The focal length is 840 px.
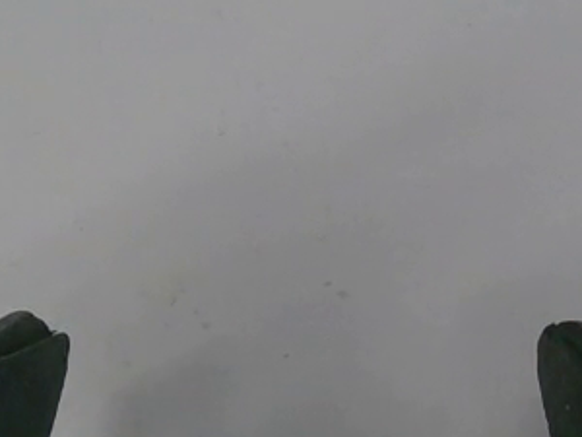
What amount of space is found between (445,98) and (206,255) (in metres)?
0.08

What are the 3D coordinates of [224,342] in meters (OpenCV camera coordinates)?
(-0.016, 0.031, 0.206)

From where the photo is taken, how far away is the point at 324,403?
0.661ft

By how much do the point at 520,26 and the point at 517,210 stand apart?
6.2 cm

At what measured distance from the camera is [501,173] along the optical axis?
231 mm

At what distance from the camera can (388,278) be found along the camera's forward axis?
216mm

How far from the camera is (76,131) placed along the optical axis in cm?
22.7

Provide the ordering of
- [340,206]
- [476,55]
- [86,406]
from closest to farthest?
[86,406]
[340,206]
[476,55]

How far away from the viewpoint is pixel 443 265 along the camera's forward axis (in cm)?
21.8

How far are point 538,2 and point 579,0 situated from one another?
13 millimetres

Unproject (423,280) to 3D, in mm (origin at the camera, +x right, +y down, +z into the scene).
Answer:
(35, 16, 216)

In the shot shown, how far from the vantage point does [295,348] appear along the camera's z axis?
8.12 inches

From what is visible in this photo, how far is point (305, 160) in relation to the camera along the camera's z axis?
0.748ft

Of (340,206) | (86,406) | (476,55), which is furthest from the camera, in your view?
(476,55)

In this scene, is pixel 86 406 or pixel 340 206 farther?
pixel 340 206

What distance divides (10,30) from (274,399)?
0.13 m

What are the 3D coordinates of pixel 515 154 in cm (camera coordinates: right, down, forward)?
(6.3, -1.8, 23.4)

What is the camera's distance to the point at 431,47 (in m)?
0.25

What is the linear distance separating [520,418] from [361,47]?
0.370 ft

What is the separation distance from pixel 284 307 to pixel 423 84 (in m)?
0.08

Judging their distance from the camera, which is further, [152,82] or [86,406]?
[152,82]

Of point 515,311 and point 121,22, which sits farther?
point 121,22

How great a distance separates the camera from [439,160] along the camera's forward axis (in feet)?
0.76
